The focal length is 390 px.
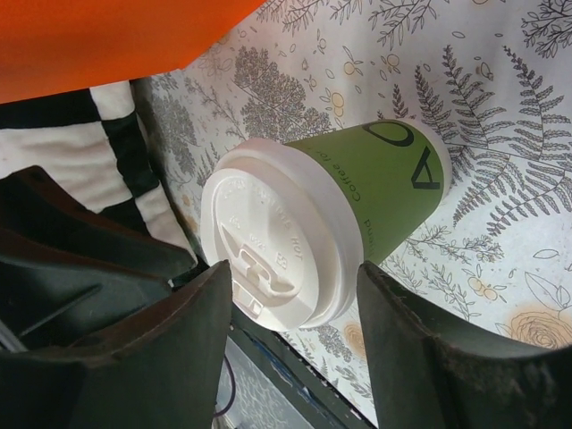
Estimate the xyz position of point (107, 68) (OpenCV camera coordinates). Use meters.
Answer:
(-0.143, -0.117, 0.314)

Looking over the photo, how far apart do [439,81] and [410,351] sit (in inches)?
6.78

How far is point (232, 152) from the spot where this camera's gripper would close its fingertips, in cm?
5.4

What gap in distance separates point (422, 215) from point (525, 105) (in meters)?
0.07

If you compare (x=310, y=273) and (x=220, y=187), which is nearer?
(x=310, y=273)

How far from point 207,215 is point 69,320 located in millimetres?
101

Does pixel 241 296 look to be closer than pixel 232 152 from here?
No

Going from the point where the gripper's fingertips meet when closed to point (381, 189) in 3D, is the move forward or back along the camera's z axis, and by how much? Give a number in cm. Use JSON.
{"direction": "forward", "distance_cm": 2.0}

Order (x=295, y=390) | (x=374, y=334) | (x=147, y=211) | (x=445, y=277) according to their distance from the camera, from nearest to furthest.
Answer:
(x=374, y=334) < (x=445, y=277) < (x=295, y=390) < (x=147, y=211)

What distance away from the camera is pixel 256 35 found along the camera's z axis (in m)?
0.30

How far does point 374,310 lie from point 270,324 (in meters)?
0.08

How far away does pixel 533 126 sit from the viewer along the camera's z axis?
0.586 ft

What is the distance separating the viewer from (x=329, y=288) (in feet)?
0.50

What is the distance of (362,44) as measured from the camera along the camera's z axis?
0.763ft

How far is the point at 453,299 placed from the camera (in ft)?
0.84

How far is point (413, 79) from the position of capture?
0.22 metres

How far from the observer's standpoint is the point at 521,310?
0.723 feet

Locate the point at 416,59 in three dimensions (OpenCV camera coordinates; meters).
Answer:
(0.072, -0.085, 0.210)

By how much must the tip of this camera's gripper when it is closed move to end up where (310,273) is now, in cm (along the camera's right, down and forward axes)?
(0.6, 0.3, 0.0)

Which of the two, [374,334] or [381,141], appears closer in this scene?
[374,334]

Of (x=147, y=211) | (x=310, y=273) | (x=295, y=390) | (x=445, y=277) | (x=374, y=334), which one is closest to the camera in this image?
(x=374, y=334)

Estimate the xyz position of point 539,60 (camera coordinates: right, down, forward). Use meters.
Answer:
(0.112, -0.068, 0.166)

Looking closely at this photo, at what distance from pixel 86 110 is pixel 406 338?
0.49 m

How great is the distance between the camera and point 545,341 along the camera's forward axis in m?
0.22

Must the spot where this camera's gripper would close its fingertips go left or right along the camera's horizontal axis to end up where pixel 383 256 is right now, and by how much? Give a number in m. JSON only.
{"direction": "right", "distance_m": 0.042}

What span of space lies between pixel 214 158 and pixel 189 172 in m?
0.08

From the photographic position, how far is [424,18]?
198mm
